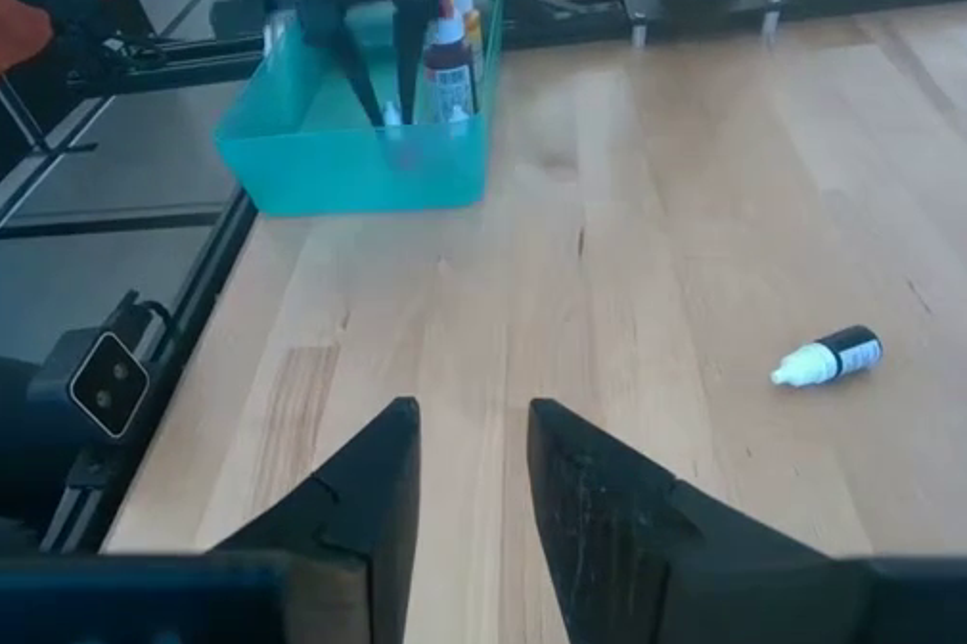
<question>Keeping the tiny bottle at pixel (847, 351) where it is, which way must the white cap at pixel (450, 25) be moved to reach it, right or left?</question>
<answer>Right</answer>
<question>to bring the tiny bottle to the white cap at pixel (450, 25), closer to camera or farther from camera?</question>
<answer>Farther</answer>
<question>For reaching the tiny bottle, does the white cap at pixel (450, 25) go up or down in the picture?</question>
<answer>Down</answer>
